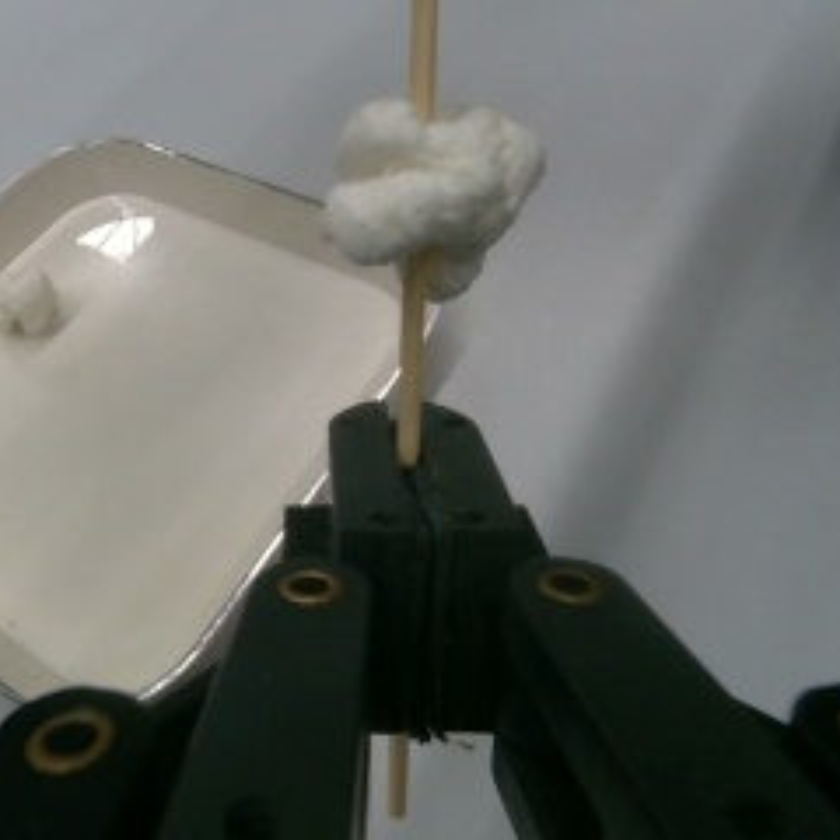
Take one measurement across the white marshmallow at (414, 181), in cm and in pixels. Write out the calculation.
Physical size ≈ 2.3 cm
Opposite edges: (340, 144), (506, 227)
Apparent size = √((506 − 340)² + (227 − 144)²) = 186 px
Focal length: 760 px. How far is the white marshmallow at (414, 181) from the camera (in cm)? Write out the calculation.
Depth = focal length × physical size / apparent size = 760 × 2.3 / 186 = 9.4 cm
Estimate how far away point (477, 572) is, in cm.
7.8
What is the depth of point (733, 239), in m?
0.219
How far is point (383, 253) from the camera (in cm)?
9.1
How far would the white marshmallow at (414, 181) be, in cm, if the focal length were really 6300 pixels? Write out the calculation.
Depth = focal length × physical size / apparent size = 6300 × 2.3 / 186 = 77.9 cm
